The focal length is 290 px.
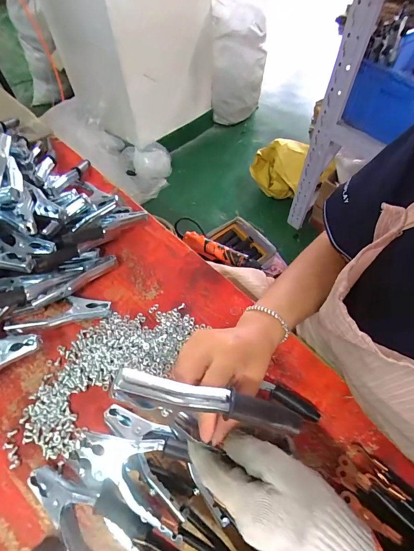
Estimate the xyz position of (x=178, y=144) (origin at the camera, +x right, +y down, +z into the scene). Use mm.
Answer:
(-209, -953, 2146)

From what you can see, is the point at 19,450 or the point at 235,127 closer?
the point at 19,450

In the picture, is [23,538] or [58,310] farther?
[58,310]

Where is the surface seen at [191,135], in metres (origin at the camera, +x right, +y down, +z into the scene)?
(-0.112, -1.030, 2.166)

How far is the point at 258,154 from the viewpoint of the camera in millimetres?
1739

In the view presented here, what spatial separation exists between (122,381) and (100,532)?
0.726ft

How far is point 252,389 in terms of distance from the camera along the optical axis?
0.903 feet

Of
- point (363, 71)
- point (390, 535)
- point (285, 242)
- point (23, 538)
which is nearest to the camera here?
point (390, 535)

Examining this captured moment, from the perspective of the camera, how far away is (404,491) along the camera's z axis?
0.32 m

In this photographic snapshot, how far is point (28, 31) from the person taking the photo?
1.98 meters

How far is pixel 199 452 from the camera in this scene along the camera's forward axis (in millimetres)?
251

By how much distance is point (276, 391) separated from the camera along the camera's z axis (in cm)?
36.9

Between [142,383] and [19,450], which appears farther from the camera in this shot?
[19,450]

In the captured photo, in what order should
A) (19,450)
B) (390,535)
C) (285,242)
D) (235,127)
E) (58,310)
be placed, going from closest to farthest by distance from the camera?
1. (390,535)
2. (19,450)
3. (58,310)
4. (285,242)
5. (235,127)

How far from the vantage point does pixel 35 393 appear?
385 millimetres

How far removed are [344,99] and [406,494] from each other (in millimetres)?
1135

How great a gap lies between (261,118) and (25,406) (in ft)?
7.86

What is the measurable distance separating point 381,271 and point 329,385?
0.610ft

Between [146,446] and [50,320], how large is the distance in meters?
0.22

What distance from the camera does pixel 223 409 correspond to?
0.22 metres

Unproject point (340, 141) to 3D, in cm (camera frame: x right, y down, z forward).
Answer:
(54.0, -54.4, 119.0)

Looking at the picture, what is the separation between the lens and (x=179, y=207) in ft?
5.74

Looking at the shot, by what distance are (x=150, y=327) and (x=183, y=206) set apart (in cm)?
142.0
